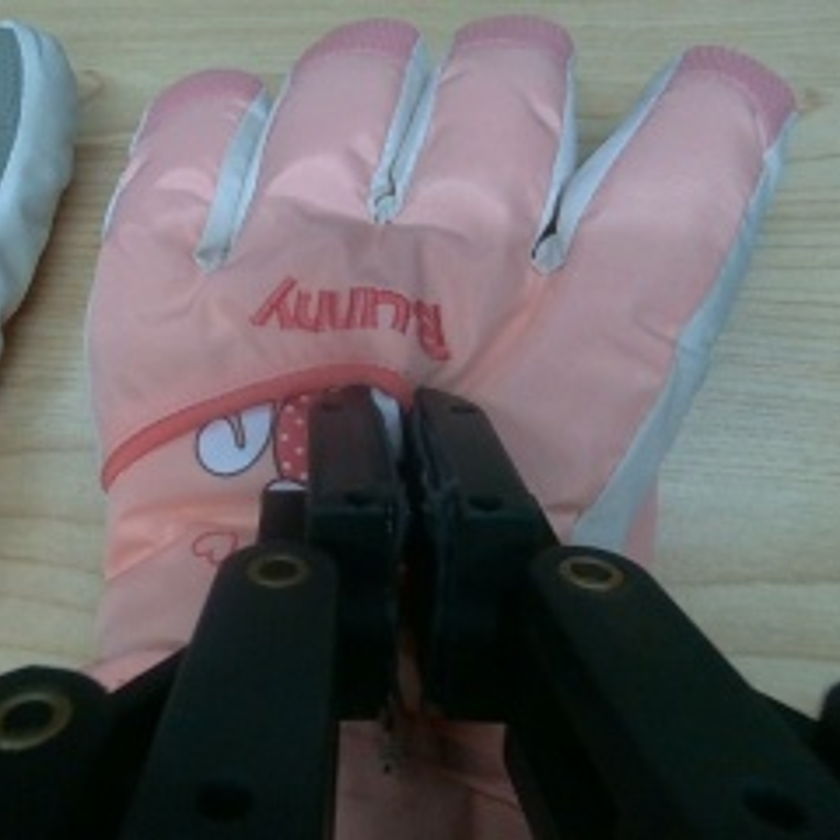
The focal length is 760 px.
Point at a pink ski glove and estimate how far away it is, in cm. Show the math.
Position in the image: (362, 236)
Opposite edges: (92, 356), (711, 342)
Apparent size = √((711 − 92)² + (356 − 342)²) = 619 px
Physical size ≈ 9.2 cm
Distance = focal length × physical size / apparent size = 760 × 9.2 / 619 = 11.3 cm
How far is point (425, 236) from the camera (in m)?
0.117
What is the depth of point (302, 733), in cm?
5.4
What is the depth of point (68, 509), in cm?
14.7
